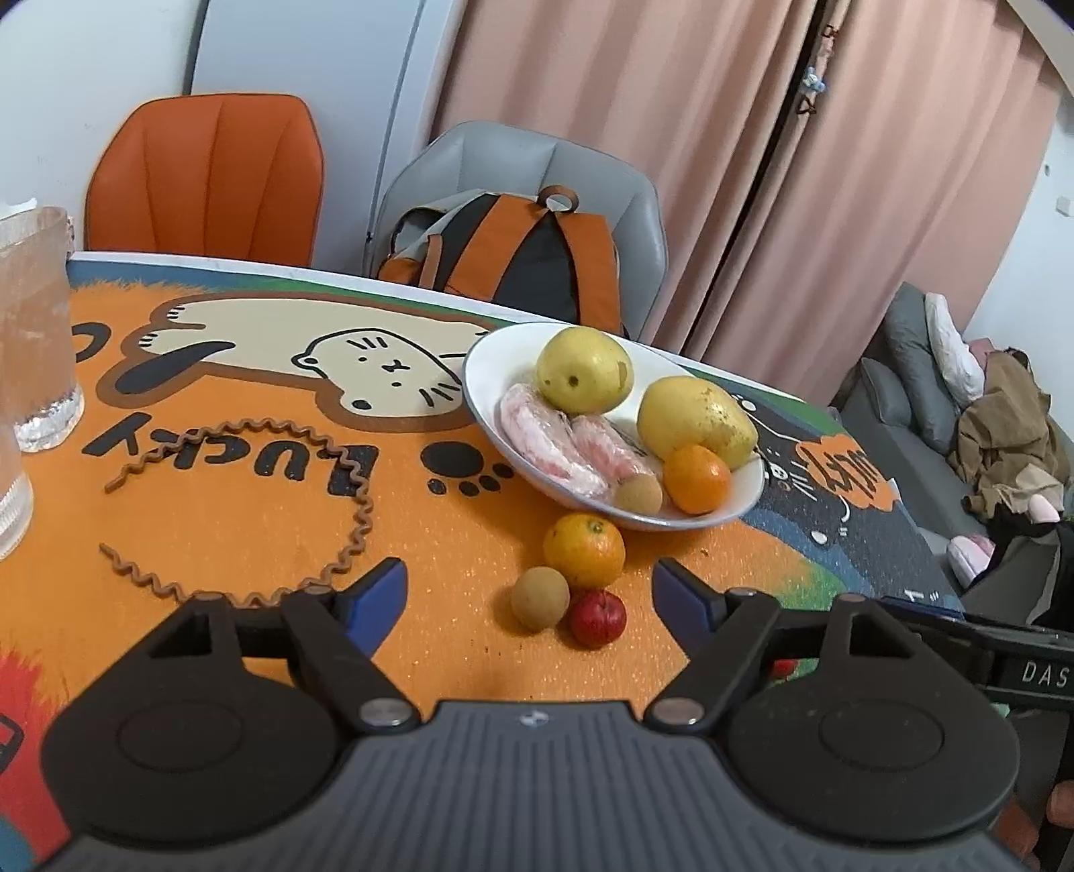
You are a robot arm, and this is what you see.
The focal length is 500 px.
The red fruit @ (598, 613) is roughly 2.6 cm across.
Along the camera's viewing axis, the white plate @ (501, 358) is 33.4 cm out.
Out of the red fruit @ (598, 613) and the backpack @ (546, 258), closest to the camera is the red fruit.
The small round tan-brown fruit @ (542, 591) is roughly 2.8 cm across.
The small round tan-brown fruit @ (542, 591) appears at a camera distance of 21.1 cm.
